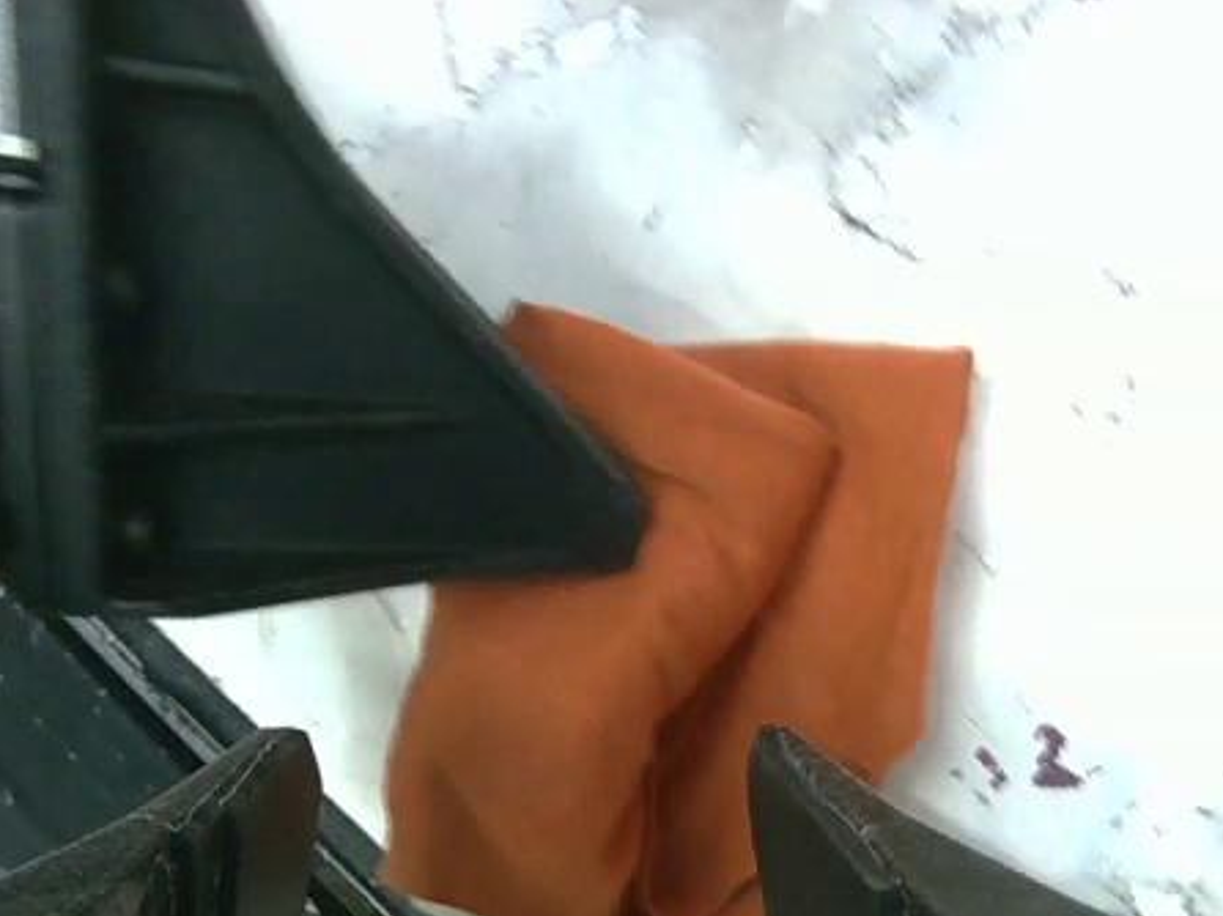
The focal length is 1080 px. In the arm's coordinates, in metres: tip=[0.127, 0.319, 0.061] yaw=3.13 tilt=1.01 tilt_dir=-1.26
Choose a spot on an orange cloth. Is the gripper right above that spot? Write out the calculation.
Orange cloth: pixel (585, 711)
Spot straight below the gripper: (581, 751)
Error right in the image ≈ 0.001 m
Error up in the image ≈ 0.006 m
Image right, in the arm's axes = (cos(yaw), sin(yaw)) = (cos(3.13), sin(3.13)) = (-1.000, 0.012)
Image up, in the arm's axes = (-sin(yaw), cos(yaw)) = (-0.012, -1.000)
Move = error right · image right + error up · image up = 0.001 · (-1.000, 0.012) + 0.006 · (-0.012, -1.000) = (-0.001, -0.006) m
New position = tip + move = (0.127, 0.319) + (-0.001, -0.006) = (0.126, 0.313) m
Distance to move = √((-0.001)² + (-0.006)²) = 0.006 m
Lined up (within 0.02 m)? 0.006 < 0.02, so yes
